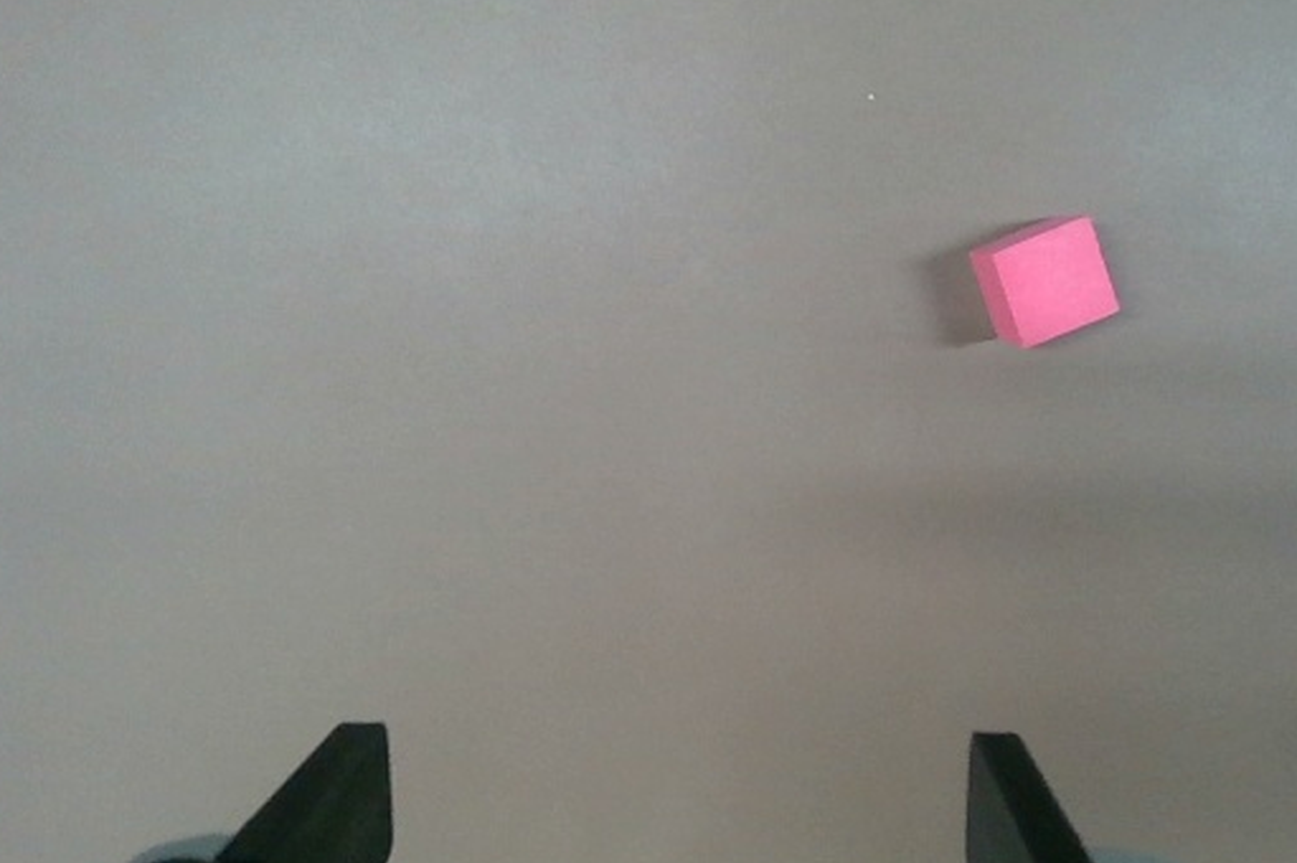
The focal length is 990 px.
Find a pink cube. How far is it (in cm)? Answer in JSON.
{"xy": [1046, 280], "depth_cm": 56.4}
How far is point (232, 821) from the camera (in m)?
0.700
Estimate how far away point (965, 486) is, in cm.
64.8
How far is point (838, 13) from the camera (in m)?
0.595
